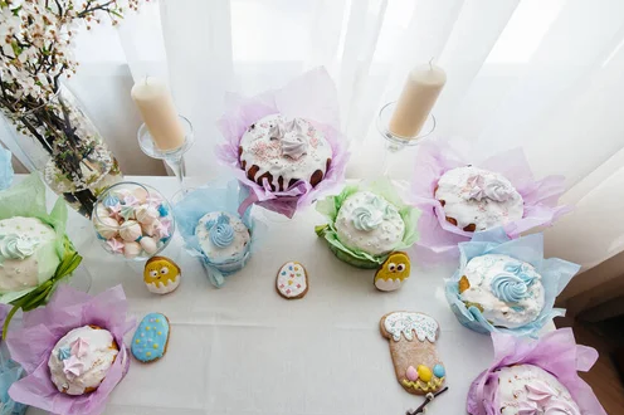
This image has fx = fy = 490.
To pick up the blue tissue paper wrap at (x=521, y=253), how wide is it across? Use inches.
6.6 in.
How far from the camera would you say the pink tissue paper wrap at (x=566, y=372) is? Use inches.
22.0 in.
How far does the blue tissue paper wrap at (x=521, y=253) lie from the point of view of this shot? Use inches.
24.7 in.
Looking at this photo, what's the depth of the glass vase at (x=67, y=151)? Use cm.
61.2 cm.
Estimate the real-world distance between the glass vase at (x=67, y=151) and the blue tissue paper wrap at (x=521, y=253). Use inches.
23.2 in.
